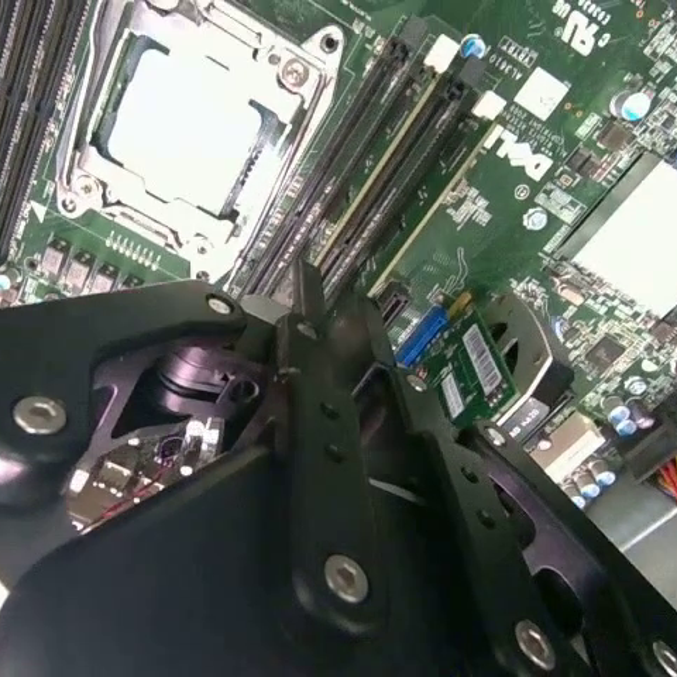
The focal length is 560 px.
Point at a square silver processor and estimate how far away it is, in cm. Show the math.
Position in the image: (199, 106)
Edge pixels: (73, 96), (297, 160)
Size in the image = √((297 - 73)² + (160 - 96)²) = 233 px
Actual size ≈ 7.8 cm
Distance from the camera = focal length · actual size / size in the image = 560 · 7.8 / 233 = 18.7 cm
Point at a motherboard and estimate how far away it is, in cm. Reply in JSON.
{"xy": [515, 172], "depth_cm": 19.1}
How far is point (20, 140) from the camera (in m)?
0.195
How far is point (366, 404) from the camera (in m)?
0.126
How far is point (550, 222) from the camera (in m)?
0.199
